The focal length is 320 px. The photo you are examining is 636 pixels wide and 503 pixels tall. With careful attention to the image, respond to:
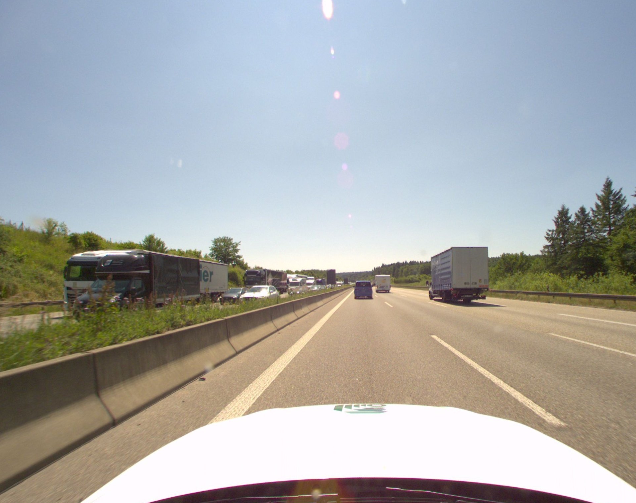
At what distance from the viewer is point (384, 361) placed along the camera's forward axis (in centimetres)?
598

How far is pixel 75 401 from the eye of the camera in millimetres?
3446

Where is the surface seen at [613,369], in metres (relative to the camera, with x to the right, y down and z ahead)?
(5.12, 1.99, 4.84)

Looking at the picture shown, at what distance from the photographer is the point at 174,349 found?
17.0 ft

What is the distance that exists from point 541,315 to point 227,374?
46.0 feet

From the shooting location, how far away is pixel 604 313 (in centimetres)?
1379

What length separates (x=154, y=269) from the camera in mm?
17617

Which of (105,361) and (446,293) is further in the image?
(446,293)

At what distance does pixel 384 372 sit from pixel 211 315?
12.7ft

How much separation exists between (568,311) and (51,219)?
49.2 metres

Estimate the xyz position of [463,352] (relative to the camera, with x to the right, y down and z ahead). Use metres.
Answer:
(3.20, 2.17, 6.54)

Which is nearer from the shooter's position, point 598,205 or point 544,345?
point 544,345

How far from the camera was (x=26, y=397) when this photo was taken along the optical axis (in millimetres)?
3007

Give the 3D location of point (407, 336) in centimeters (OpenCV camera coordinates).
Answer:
(260, 240, 881)

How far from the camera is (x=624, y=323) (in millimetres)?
10205

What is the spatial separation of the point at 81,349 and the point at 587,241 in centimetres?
8690

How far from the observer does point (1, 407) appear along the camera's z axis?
2.82m

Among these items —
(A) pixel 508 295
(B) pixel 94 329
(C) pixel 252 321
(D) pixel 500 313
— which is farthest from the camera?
(A) pixel 508 295

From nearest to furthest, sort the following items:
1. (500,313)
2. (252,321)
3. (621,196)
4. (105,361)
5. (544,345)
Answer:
(105,361), (544,345), (252,321), (500,313), (621,196)

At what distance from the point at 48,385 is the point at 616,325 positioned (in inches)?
563

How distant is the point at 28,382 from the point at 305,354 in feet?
15.4

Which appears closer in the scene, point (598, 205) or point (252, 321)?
point (252, 321)

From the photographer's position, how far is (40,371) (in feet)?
10.4
